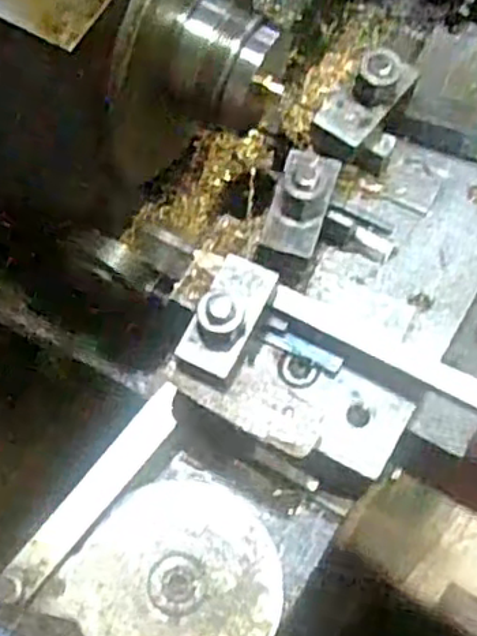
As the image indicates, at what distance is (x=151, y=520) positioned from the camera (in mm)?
392

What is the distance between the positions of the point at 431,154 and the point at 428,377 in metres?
0.12

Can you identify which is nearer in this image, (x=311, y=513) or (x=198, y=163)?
(x=311, y=513)

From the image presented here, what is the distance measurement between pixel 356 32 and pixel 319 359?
0.43m

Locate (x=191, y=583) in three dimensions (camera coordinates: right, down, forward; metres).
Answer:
(-0.022, 0.126, 0.378)

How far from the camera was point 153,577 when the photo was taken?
0.38 metres

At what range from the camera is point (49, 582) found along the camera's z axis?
0.38 m

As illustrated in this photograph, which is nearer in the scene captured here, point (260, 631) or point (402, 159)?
point (260, 631)

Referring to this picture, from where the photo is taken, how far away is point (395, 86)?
0.38m

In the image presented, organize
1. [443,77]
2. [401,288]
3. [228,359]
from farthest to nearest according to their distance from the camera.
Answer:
1. [443,77]
2. [401,288]
3. [228,359]

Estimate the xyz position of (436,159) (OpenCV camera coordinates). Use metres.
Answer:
(0.102, -0.082, 0.427)

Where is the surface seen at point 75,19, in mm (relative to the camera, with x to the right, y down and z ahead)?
(-67, -123, 329)

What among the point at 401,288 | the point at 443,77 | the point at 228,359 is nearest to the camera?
the point at 228,359

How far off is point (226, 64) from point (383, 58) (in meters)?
0.07

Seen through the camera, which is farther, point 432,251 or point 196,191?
point 196,191

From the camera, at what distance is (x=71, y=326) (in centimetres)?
61.4

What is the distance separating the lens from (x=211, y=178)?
523mm

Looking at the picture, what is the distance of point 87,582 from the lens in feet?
1.24

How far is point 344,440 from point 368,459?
1.4 centimetres

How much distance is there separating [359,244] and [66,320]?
0.934ft

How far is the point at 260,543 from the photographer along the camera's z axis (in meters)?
0.38

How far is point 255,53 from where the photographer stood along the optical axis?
1.279 feet

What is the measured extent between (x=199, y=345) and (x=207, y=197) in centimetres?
19.0
